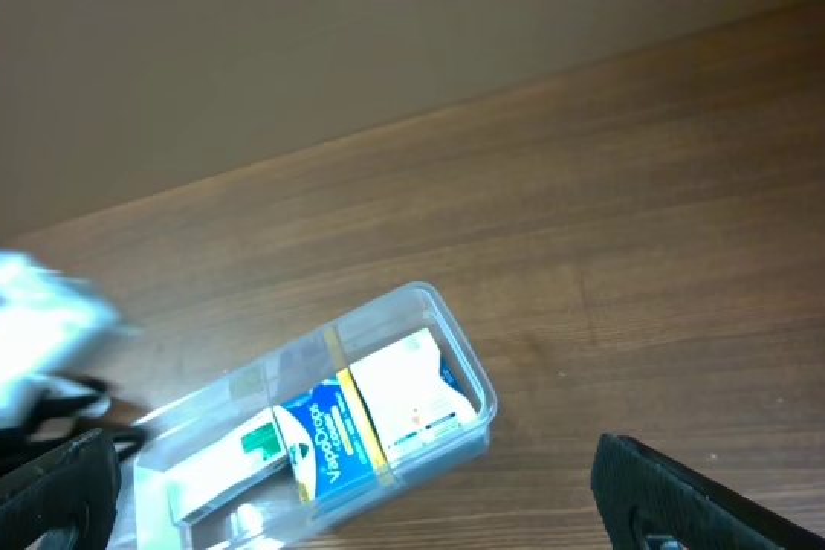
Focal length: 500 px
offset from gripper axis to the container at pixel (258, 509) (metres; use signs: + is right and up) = -0.092, -0.277
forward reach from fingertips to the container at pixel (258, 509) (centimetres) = 21.8
